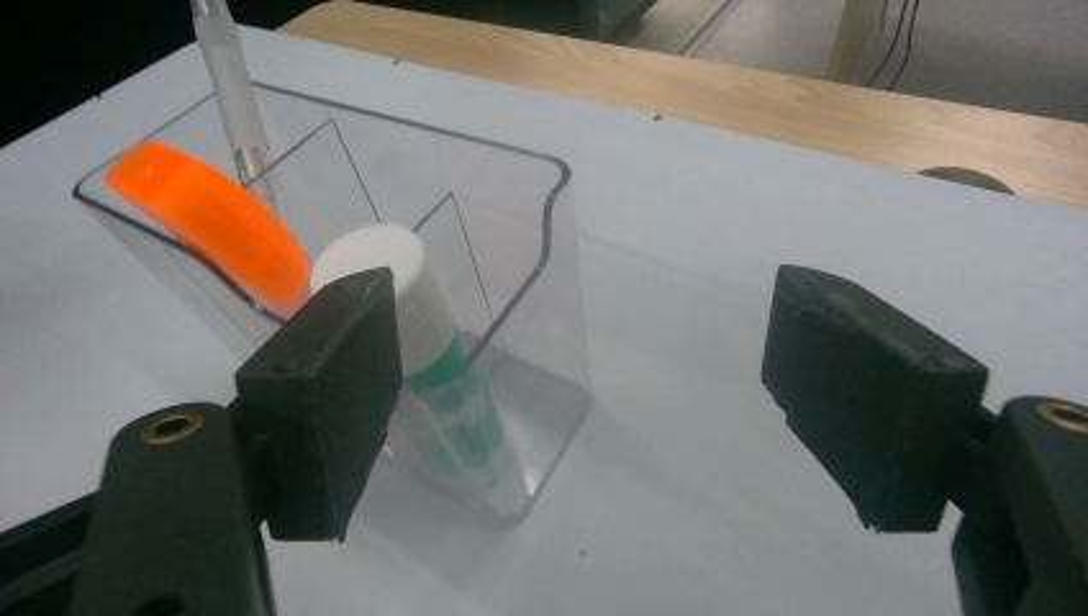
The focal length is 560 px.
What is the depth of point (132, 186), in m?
0.113
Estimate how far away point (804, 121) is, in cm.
32.6
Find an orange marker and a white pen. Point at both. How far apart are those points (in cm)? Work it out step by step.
Orange marker: at (198, 201), depth ≈ 11.4 cm
White pen: at (232, 93), depth ≈ 17.1 cm
Gap across the image ≈ 5.1 cm
Depth gap = 17.1 - 11.4 = 5.7 cm
Straight-line distance = √(gap across the image² + depth gap²) = √(5.1² + 5.7²) = 7.6 cm
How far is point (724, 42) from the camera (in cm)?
172.0
